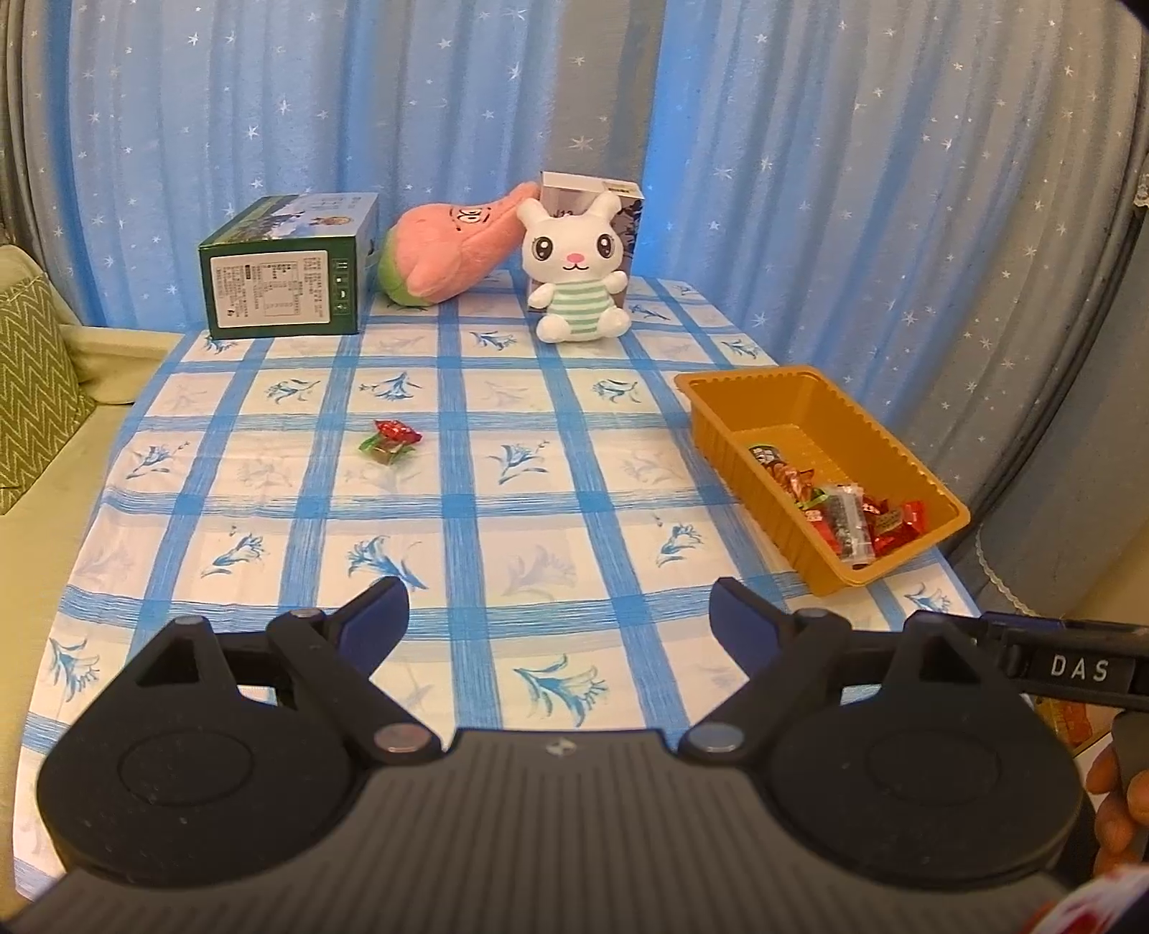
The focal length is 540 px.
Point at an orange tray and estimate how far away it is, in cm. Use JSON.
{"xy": [791, 410], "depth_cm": 59.4}
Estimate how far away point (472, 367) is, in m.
0.59
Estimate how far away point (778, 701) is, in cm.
6.6
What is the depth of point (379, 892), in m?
0.04
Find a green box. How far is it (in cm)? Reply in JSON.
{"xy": [289, 267], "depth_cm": 54.4}
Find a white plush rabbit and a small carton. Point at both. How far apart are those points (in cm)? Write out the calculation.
White plush rabbit: pixel (572, 254), depth ≈ 60.4 cm
Small carton: pixel (564, 192), depth ≈ 62.9 cm
Offset across the image ≈ 9.8 cm
Depth offset = 62.9 − 60.4 = 2.5 cm
Straight-line distance = √(offset across the image² + depth offset²) = √(9.8² + 2.5²) = 10.1 cm
